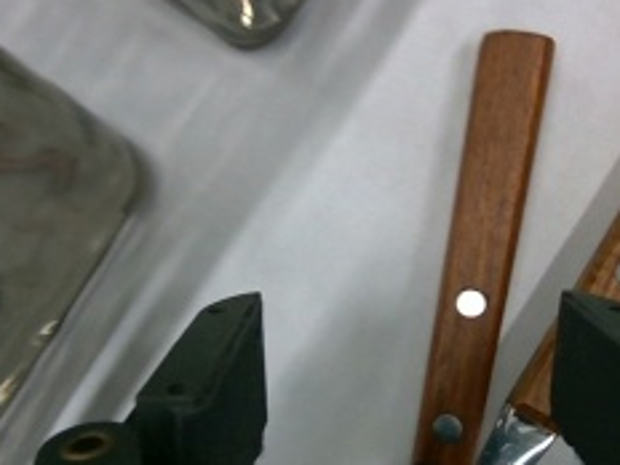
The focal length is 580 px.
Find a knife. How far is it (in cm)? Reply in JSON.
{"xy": [514, 57], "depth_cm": 12.8}
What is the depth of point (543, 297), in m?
0.136
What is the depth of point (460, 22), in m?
0.139
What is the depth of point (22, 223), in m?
0.103
